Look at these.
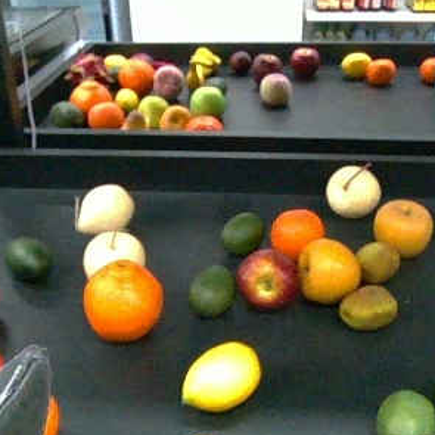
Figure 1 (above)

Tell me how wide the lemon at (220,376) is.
6.4 centimeters

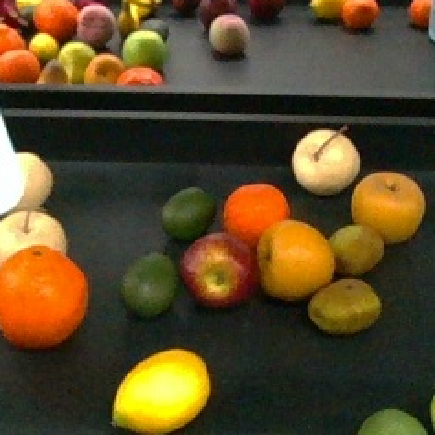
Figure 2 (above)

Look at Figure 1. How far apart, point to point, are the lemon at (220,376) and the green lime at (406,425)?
18.8 centimeters

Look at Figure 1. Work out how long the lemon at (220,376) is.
9.1 centimeters

